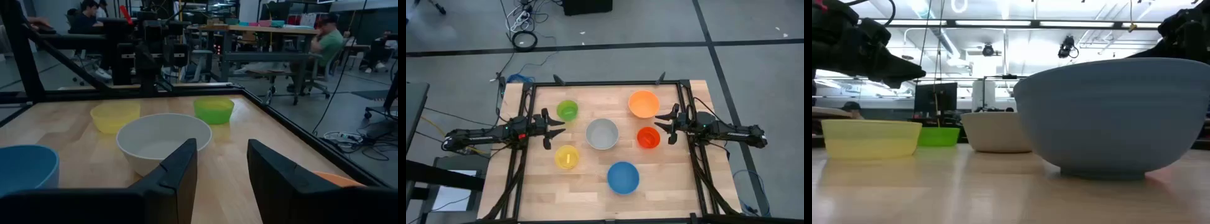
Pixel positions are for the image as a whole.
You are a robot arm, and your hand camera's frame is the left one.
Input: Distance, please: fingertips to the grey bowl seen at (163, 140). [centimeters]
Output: approximately 35 centimetres
